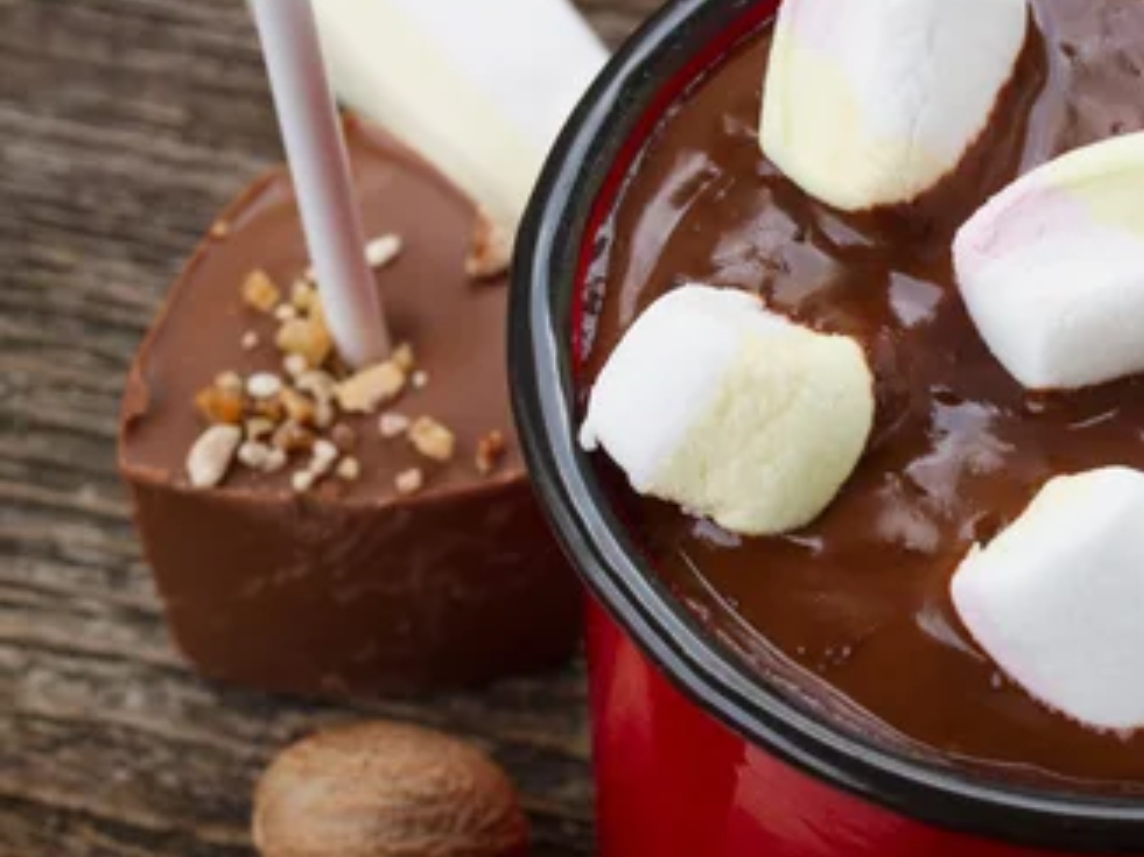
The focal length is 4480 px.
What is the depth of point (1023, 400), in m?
0.30
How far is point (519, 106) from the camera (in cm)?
38.4
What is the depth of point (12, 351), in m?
0.39
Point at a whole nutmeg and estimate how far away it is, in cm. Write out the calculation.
Position in the image: (390, 830)
Opposite edges: (257, 813), (530, 848)
Size in pixels = √((530 - 257)² + (848 - 813)²) = 275 px
Real size ≈ 2.2 cm
Depth = focal length × real size / size in pixels = 4480 × 2.2 / 275 = 35.8 cm
